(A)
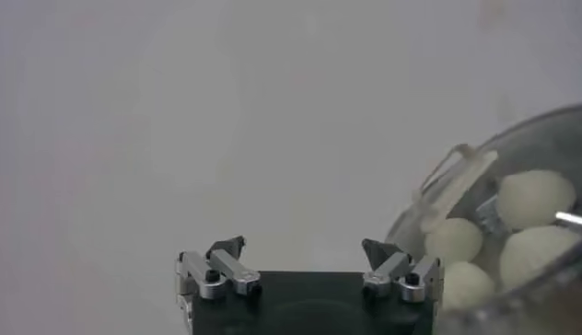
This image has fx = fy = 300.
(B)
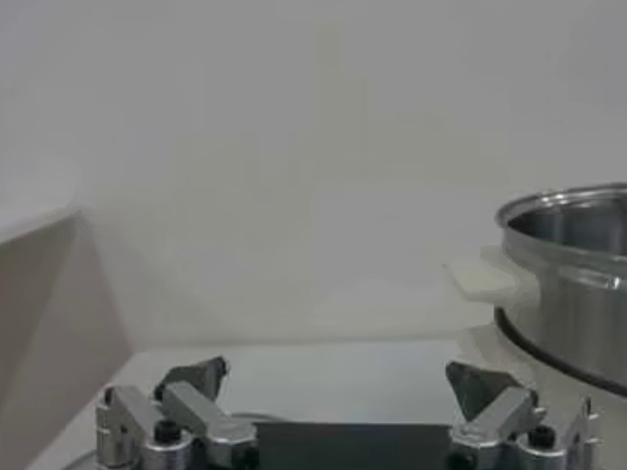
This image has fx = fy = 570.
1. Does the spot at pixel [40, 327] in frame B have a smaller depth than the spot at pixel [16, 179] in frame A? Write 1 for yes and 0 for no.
0
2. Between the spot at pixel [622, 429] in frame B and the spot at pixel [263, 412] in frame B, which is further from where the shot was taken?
The spot at pixel [263, 412] in frame B.
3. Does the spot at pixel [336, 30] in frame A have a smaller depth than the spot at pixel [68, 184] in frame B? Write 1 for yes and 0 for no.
1
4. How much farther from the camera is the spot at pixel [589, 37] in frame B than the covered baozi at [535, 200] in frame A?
11.6 inches.
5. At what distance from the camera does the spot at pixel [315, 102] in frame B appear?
28.0 inches.
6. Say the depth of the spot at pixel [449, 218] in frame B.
28.5 inches.
